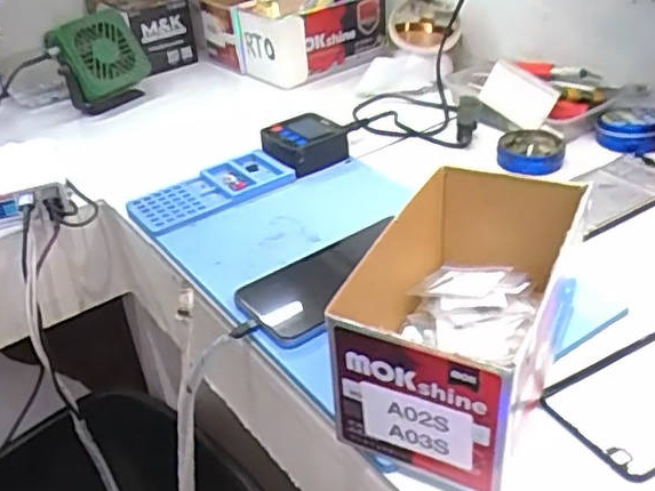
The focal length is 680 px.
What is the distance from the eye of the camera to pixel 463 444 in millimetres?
338

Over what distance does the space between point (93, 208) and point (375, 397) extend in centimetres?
40.2

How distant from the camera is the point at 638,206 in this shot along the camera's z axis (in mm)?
577

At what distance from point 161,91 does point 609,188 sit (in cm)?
58.2

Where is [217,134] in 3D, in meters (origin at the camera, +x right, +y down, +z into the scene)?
(-0.150, -0.152, 0.920)

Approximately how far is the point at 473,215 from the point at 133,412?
718mm

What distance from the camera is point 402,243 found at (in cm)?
43.6

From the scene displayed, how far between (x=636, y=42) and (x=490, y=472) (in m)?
0.51

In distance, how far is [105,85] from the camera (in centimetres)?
81.5

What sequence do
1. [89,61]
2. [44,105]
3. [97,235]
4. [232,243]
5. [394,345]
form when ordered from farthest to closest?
[44,105], [89,61], [97,235], [232,243], [394,345]

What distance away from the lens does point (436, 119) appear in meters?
0.76

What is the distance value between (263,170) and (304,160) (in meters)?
0.04

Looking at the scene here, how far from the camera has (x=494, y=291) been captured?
1.452 feet

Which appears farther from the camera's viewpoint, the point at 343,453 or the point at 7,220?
the point at 7,220

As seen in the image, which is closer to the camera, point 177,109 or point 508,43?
point 508,43

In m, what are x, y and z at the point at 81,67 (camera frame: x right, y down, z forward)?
(-0.283, -0.204, 0.771)

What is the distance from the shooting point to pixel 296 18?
2.771ft

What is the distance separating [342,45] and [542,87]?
31.2 centimetres

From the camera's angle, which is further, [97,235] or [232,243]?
[97,235]

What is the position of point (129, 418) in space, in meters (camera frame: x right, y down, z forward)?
(-0.299, 0.262, 1.017)

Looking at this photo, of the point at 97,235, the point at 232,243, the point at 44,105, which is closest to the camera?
the point at 232,243

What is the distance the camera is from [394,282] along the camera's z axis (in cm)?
46.4

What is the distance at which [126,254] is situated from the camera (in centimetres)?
65.9
